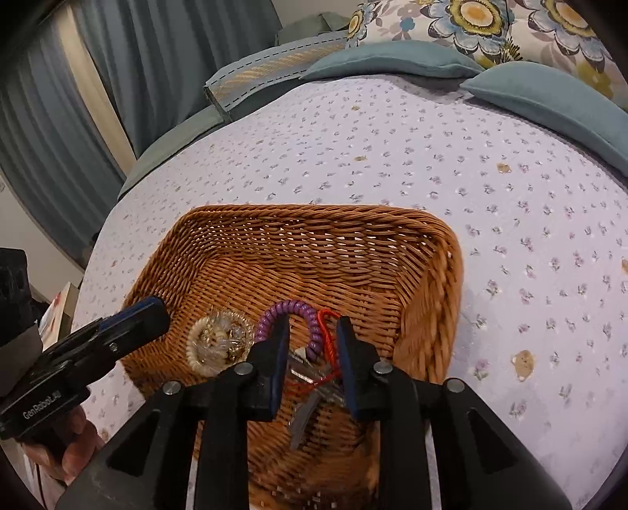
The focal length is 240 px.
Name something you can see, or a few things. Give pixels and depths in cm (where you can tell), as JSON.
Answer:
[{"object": "brown wicker basket", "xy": [314, 214], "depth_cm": 17.6}, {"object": "red cord", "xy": [329, 341]}, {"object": "purple coil band", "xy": [291, 306]}]

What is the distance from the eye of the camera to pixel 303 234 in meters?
0.192

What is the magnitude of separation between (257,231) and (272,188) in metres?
0.145

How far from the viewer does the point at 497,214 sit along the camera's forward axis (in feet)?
0.676

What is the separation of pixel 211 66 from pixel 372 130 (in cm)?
195.8

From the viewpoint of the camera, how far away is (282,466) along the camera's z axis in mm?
108

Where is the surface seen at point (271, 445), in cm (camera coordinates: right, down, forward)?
(-2.7, 12.1, 12.3)

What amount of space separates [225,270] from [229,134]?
1.868ft

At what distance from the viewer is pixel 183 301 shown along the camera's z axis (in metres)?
0.247

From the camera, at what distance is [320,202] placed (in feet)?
0.925

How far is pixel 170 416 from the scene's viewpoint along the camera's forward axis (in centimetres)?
5.0

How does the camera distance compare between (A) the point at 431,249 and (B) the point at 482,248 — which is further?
(B) the point at 482,248

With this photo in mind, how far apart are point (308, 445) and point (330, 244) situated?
145 millimetres

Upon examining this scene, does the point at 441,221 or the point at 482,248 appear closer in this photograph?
the point at 441,221

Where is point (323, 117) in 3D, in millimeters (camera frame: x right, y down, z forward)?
(25, -328, 479)

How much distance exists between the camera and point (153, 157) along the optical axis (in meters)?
1.065

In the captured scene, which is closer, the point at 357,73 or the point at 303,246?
the point at 303,246

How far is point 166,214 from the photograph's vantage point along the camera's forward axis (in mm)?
425
